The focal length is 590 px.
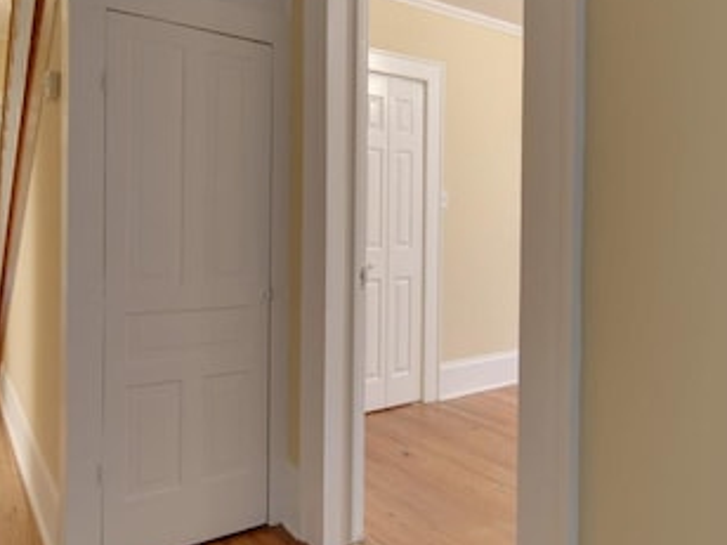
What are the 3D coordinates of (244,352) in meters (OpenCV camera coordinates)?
(-0.44, 0.28, 2.17)

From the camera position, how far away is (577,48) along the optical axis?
1.21 metres

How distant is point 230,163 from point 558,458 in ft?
4.60

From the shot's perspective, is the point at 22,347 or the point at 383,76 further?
the point at 383,76

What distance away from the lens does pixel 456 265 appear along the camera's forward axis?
13.2 feet

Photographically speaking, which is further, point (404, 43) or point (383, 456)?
point (404, 43)

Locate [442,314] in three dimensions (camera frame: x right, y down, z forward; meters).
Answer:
(0.50, 0.26, 3.94)

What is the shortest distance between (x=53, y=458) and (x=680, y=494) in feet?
6.47

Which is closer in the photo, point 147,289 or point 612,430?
point 612,430

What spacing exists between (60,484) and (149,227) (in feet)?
2.89

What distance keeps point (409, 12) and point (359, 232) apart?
216cm

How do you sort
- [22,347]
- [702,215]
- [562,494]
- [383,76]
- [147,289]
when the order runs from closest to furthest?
[702,215] < [562,494] < [147,289] < [22,347] < [383,76]

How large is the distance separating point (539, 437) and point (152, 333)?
1.26m

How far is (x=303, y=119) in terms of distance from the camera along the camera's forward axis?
205 centimetres

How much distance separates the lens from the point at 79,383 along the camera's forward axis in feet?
6.00

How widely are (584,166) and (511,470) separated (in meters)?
2.03

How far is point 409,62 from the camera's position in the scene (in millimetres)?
3607

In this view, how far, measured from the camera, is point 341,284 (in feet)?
6.65

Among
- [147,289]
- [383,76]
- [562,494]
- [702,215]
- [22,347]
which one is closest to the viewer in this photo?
[702,215]

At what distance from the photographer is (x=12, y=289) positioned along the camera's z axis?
322cm

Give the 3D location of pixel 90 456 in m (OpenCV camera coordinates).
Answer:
(-0.86, 0.57, 1.86)

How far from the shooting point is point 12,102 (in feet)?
8.70

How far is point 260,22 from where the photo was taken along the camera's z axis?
82.1 inches
